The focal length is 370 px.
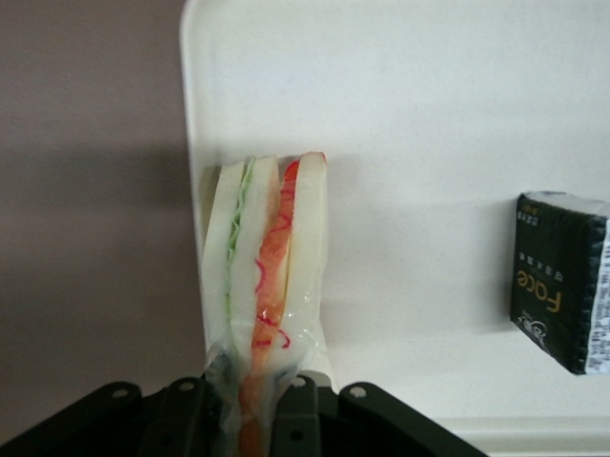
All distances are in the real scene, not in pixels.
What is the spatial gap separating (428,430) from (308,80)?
15.6 centimetres

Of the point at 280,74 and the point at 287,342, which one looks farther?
the point at 280,74

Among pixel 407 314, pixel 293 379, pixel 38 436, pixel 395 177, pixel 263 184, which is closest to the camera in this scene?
pixel 38 436

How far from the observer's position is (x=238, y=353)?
0.126 metres

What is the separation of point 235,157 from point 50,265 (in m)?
0.122

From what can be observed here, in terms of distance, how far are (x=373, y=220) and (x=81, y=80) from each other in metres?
0.163

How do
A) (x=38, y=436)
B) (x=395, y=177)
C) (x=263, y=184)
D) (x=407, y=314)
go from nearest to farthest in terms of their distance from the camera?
(x=38, y=436)
(x=263, y=184)
(x=395, y=177)
(x=407, y=314)

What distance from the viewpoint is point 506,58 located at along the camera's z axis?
180 millimetres

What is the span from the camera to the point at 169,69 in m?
0.180

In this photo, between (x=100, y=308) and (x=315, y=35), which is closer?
(x=315, y=35)

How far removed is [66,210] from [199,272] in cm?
7.9

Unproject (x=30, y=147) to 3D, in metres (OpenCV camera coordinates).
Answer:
(-0.142, -0.044, 0.188)

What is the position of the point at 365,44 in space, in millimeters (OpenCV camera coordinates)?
(28, -91, 177)

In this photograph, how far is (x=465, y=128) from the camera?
18.8cm

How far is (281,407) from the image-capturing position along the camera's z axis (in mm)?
106

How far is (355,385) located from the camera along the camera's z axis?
0.386ft

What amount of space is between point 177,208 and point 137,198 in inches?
0.85

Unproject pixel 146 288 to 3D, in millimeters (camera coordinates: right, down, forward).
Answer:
(-92, 31, 209)

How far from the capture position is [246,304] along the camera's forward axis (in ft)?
0.438

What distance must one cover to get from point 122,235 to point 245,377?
0.403 ft

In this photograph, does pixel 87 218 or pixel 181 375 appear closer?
pixel 87 218

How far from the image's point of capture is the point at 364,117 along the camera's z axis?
0.609 ft

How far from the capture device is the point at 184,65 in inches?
7.01
